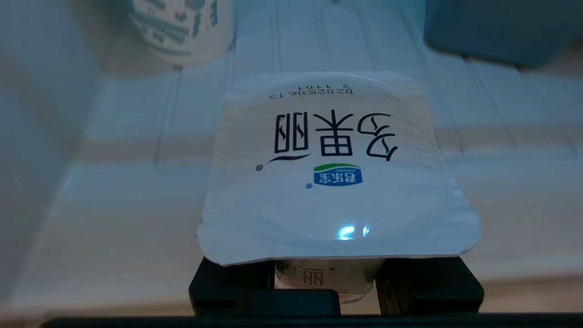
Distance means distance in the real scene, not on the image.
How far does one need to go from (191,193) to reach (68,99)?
106 mm

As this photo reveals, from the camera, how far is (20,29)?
0.164m

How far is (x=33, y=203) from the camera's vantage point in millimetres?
169

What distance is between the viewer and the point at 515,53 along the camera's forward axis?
22.1 centimetres

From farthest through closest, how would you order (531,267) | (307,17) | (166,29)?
1. (307,17)
2. (166,29)
3. (531,267)

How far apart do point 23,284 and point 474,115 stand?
0.964ft

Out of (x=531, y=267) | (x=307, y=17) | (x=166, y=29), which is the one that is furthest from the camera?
(x=307, y=17)

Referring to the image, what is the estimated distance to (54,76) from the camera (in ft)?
0.608

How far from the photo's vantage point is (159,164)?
192 mm

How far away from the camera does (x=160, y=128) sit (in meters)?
0.205

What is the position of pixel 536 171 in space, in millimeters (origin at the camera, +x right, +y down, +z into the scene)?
(155, 3, 188)

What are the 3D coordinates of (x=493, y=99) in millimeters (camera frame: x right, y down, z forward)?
(146, -49, 215)

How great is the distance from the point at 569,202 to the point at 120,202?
27.1 centimetres

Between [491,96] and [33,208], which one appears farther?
[491,96]

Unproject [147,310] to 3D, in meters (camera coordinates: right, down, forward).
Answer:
(-0.075, 0.075, 0.153)

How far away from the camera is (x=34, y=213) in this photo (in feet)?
0.554

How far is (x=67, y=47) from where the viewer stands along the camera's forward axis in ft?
0.642

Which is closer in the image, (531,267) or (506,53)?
(531,267)

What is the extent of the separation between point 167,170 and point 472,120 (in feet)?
0.685

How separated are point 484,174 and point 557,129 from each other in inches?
2.73

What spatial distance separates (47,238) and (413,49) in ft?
0.940

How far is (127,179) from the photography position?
18.7 cm
